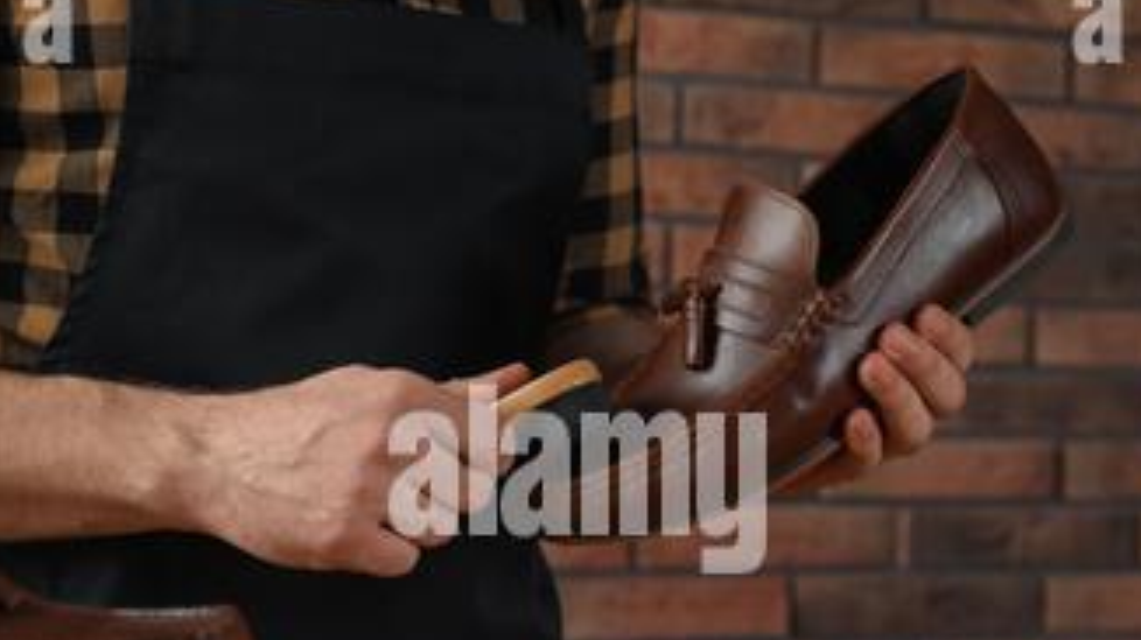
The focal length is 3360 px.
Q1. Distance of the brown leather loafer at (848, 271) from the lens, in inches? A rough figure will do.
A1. 64 in or so.

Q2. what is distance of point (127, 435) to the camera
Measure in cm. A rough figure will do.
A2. About 161 cm from the camera.

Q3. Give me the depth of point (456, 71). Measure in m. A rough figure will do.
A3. Point (456, 71) sits about 1.78 m away.

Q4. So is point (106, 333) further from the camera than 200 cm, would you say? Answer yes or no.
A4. no

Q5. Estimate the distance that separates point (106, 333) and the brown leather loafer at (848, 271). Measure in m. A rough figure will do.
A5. It's about 0.38 m.

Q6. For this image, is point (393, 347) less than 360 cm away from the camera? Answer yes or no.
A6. yes

